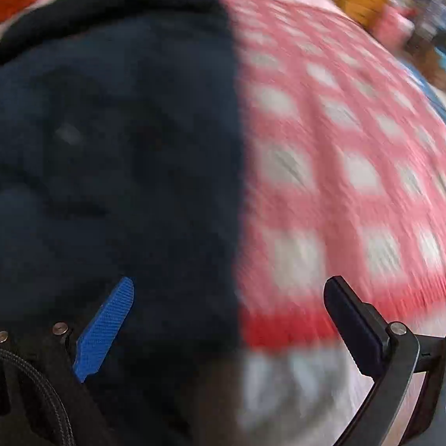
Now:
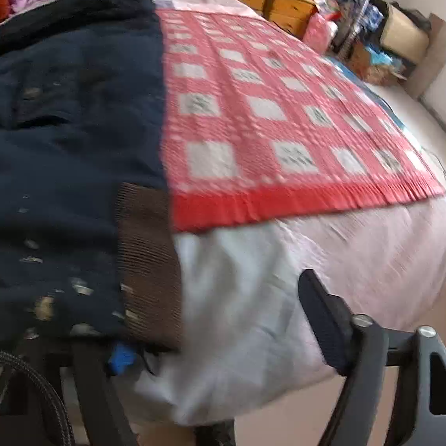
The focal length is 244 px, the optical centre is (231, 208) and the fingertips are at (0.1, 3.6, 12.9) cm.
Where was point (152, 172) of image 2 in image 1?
[230, 283]
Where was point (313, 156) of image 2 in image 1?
[400, 251]
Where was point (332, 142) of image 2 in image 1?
[421, 225]
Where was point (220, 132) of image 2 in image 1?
[309, 216]
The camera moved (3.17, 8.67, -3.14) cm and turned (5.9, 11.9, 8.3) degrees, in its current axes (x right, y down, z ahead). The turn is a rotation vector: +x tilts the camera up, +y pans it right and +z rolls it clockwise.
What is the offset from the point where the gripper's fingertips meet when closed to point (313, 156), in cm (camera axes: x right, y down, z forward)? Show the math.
Match in image 1: (400, 251)
Lens distortion: noticeable, but triangulation still works here
With the camera's turn undone = (400, 251) rotated by (-5.9, -11.9, -8.3) degrees = (341, 252)
Parallax in y = 252 − 156 = 96 px
Pixels from centre = 252 − 208 = 44 px
Depth = (focal length × move down − pixels from centre × move ahead) ÷ parallax = (244 × 8.67 − 44 × (-3.14)) ÷ 96 = (2115.48 − (-138.16)) ÷ 96 = 2253.64 ÷ 96 = 23.5 cm
Right of the camera ≈ 8.3 cm
Down from the camera ≈ -5.3 cm
Offset = (right, down, depth) − fingertips = (8.3, -5.3, 23.5) − (0.1, 3.6, 12.9) = (8.2, -8.9, 10.6) cm
Between the fingers? no
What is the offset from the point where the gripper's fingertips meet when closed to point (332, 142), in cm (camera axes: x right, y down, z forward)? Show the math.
Match in image 1: (421, 225)
Lens distortion: noticeable, but triangulation still works here
With the camera's turn undone = (421, 225) rotated by (-5.9, -11.9, -8.3) degrees = (353, 226)
Parallax in y = 226 − 142 = 84 px
Pixels from centre = 226 − 208 = 18 px
Depth = (focal length × move down − pixels from centre × move ahead) ÷ parallax = (244 × 8.67 − 18 × (-3.14)) ÷ 84 = (2115.48 − (-56.52)) ÷ 84 = 2172 ÷ 84 = 25.9 cm
Right of the camera ≈ 11.9 cm
Down from the camera ≈ -7.8 cm
Offset = (right, down, depth) − fingertips = (11.9, -7.8, 25.9) − (0.1, 3.6, 12.9) = (11.8, -11.4, 13.0) cm
Between the fingers? no
